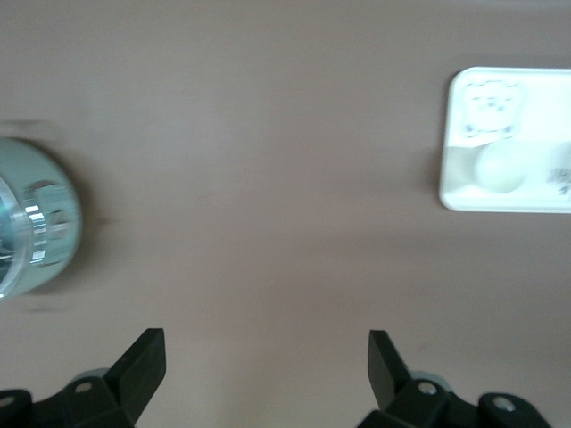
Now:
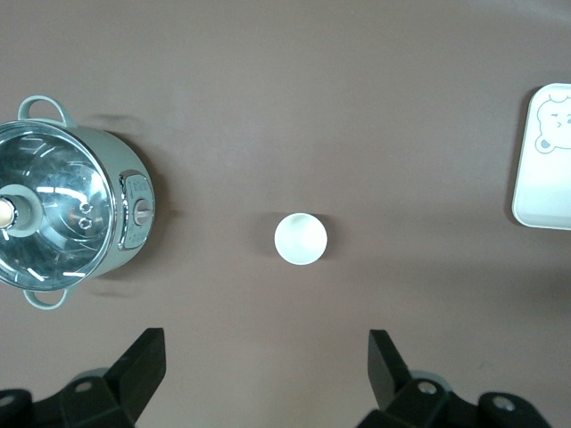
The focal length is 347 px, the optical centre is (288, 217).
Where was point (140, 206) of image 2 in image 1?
[57, 218]
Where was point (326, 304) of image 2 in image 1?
[267, 300]
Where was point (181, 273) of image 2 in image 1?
[116, 281]
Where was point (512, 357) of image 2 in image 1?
[450, 335]
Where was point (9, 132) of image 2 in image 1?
out of view
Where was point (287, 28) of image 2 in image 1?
[202, 19]
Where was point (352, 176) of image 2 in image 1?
[283, 170]
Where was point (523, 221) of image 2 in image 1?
[450, 206]
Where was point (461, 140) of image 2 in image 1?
[388, 128]
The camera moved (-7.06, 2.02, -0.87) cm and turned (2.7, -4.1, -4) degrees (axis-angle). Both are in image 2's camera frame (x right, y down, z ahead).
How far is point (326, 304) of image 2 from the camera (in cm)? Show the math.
Match in image 1: (267, 300)
Lens distortion: small
Corrected for the turn = (267, 300) rotated by (-2.7, 4.1, 4) degrees = (285, 316)
Parallax in x = 285 - 326 = -41 px
Pixels from centre = 285 - 288 = -3 px
Depth = (focal length * move right - pixels from centre * move ahead) / parallax = (347 * (-7.06) - (-3) * (-0.87)) / (-41) = (-2449.82 - 2.61) / (-41) = -2452.43 / (-41) = 59.8 cm
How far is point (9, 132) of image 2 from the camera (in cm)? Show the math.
Match in image 1: out of view, so can't triangulate
Depth by eye: about 46.3 cm
